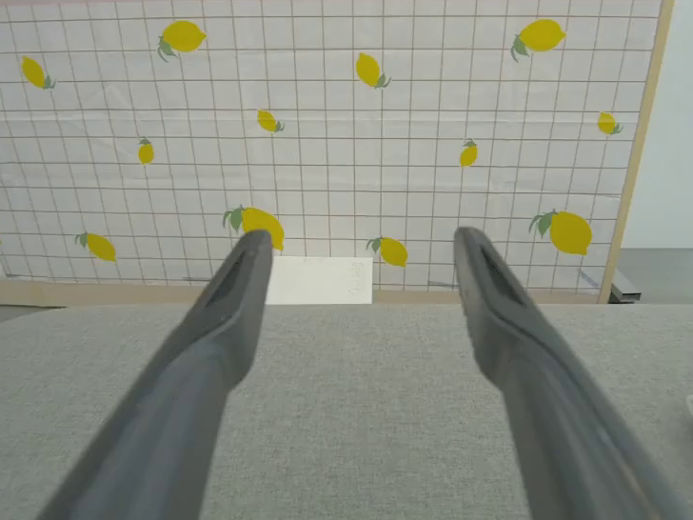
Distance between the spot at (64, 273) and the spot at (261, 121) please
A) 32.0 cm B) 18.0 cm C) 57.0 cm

C)

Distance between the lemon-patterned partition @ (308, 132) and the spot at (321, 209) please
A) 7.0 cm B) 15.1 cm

B)

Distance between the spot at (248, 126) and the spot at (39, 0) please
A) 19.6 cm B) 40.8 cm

B)

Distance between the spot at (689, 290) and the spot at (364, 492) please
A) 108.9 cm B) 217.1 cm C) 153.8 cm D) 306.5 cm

A)

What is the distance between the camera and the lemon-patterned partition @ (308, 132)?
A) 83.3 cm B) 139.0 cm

A)

